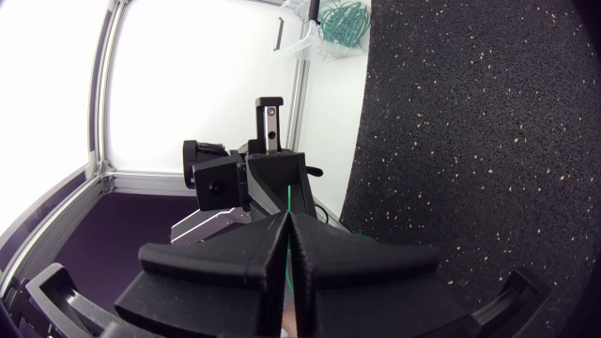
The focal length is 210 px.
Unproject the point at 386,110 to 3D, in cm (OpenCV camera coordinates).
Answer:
(19.1, -9.7, 39.4)

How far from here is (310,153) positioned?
2.399 ft

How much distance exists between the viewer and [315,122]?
0.70 metres

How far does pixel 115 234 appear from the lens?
1.27 meters

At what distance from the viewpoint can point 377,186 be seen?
1.350 feet

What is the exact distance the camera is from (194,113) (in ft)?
2.26

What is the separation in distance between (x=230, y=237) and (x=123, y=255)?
1888 millimetres

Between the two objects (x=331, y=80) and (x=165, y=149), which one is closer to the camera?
(x=331, y=80)

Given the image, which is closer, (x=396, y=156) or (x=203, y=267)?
(x=203, y=267)

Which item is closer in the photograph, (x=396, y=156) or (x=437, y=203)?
(x=437, y=203)

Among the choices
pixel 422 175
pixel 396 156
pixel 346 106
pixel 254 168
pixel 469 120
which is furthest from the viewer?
pixel 346 106

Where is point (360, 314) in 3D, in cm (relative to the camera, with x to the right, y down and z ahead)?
(1.3, 3.0, 3.1)

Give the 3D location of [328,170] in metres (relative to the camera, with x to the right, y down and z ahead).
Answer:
(0.107, 0.035, 0.620)

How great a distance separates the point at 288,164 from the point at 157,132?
684 mm

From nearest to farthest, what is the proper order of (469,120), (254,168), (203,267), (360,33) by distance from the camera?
1. (203,267)
2. (254,168)
3. (469,120)
4. (360,33)

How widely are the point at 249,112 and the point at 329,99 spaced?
302 millimetres

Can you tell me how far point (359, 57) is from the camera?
48.6 cm

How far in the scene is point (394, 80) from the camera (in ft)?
1.21

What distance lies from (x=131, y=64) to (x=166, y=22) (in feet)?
0.64

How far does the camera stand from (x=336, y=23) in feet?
1.52

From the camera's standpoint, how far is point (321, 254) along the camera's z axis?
0.05m

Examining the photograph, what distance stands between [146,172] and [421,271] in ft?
2.74

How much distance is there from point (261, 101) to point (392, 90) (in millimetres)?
317
